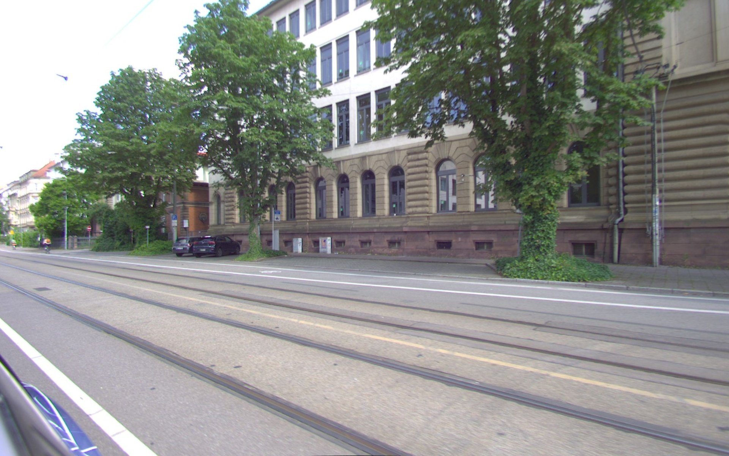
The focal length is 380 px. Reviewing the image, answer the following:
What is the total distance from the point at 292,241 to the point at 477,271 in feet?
55.6

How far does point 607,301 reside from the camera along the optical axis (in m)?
8.11

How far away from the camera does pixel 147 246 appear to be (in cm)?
3248

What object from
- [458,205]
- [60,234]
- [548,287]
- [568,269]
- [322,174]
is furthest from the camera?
[60,234]

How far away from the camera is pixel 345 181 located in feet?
87.8

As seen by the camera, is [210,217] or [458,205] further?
[210,217]

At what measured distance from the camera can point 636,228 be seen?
49.3 ft

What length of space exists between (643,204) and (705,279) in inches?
194

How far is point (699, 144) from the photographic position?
13955mm

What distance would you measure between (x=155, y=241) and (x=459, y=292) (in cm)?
3090

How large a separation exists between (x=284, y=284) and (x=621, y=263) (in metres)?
13.3

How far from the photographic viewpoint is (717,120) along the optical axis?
1364cm

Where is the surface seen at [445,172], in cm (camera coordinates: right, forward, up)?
(488, 2122, 294)

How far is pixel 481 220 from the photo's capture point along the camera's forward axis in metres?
19.4

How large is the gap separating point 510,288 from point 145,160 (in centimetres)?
2867

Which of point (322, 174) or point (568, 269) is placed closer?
point (568, 269)

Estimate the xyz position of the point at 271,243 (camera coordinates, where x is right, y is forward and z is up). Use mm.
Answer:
(-7166, 31053, -1329)

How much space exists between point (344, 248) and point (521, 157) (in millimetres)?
14612

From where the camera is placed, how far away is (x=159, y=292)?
1013 cm

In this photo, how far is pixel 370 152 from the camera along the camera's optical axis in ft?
79.5

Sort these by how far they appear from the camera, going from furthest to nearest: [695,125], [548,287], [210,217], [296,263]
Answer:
[210,217] > [296,263] > [695,125] > [548,287]

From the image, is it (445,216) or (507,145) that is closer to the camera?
(507,145)

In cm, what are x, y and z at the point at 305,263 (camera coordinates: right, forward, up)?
(-282, 1996, -187)
